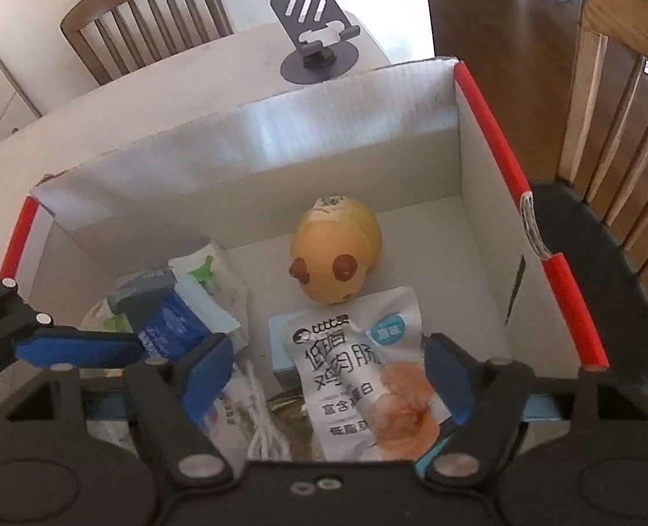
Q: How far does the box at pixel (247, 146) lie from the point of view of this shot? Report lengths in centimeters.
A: 23.3 centimeters
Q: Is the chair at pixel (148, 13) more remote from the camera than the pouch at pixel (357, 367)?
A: yes
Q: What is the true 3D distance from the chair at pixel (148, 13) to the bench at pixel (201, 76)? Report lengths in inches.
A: 30.8 inches
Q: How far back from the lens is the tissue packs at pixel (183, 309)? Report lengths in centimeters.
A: 21.2 centimeters
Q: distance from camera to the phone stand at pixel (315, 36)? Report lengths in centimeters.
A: 35.5 centimeters
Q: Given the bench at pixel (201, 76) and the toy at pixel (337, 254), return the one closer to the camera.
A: the toy
